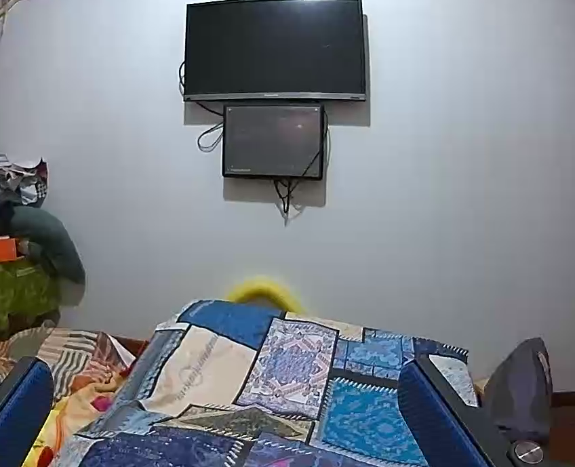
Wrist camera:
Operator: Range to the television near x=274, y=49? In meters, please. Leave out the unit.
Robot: 1.550
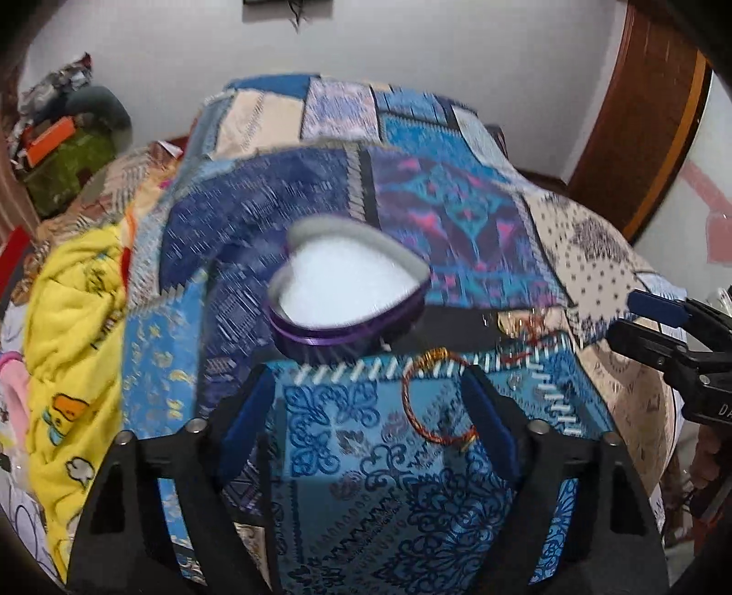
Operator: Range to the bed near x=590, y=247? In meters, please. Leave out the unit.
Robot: 0.267
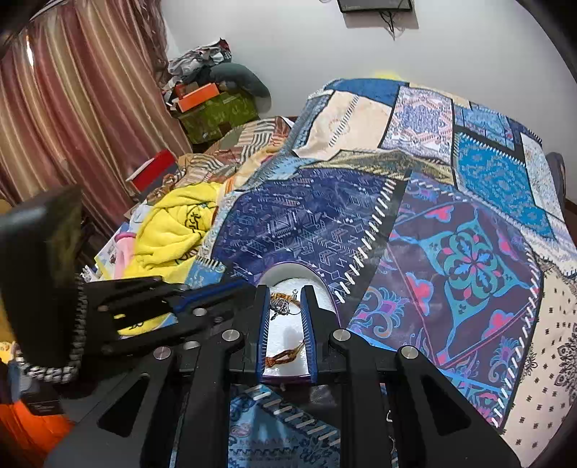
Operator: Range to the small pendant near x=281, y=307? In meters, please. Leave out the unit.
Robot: 0.171
